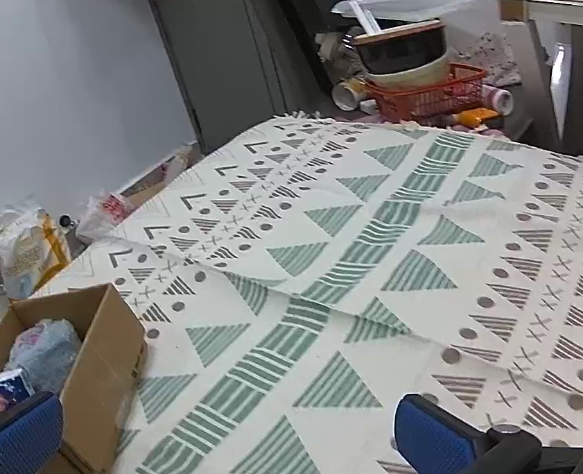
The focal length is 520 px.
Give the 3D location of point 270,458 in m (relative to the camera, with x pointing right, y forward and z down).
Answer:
(-0.014, 0.392, 0.178)

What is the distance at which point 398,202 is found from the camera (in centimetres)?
64.9

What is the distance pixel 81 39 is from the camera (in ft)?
5.01

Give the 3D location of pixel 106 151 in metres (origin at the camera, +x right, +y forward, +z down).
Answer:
(-0.631, 1.692, -0.302)

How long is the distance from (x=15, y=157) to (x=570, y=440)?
158.6 cm

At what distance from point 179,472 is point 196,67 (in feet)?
5.32

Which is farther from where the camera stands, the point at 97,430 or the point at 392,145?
the point at 392,145

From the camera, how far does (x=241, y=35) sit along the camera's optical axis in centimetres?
155.7

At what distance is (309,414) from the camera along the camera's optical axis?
42.3cm

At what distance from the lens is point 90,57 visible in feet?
5.14

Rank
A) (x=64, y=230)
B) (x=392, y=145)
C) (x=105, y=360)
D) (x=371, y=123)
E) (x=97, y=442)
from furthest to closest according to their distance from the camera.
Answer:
(x=64, y=230), (x=371, y=123), (x=392, y=145), (x=105, y=360), (x=97, y=442)

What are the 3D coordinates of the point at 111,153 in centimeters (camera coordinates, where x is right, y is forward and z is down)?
(-61.8, 170.7, -29.8)

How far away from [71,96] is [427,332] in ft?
4.84

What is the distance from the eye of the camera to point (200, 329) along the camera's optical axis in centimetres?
55.6

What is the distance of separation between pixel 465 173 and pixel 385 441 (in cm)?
41.0

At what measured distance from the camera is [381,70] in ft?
2.67

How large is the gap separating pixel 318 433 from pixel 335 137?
539 mm

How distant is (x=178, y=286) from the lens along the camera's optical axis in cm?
62.2

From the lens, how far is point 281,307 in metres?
0.54

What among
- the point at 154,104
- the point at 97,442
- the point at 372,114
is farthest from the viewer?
the point at 154,104

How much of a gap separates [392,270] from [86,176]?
138.4 cm

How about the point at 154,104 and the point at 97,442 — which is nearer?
the point at 97,442

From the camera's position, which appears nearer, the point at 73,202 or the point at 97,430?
the point at 97,430
